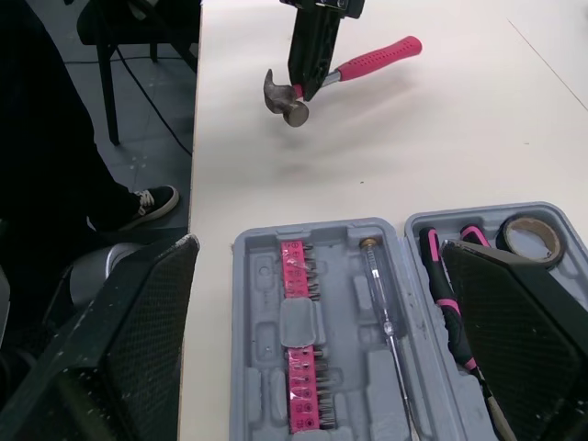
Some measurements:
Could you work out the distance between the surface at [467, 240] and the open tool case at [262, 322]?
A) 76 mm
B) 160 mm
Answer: B)
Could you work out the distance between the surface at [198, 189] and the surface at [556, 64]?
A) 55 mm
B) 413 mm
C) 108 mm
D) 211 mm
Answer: B)
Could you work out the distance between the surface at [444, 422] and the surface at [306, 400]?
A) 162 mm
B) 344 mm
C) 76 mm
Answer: C)
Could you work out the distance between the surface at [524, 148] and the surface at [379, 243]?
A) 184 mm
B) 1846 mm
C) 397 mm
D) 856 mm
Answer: A)
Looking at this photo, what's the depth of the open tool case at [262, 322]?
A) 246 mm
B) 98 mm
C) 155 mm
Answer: A)
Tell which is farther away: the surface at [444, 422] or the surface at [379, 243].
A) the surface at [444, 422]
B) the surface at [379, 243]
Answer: B)
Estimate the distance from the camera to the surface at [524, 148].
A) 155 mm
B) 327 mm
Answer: B)
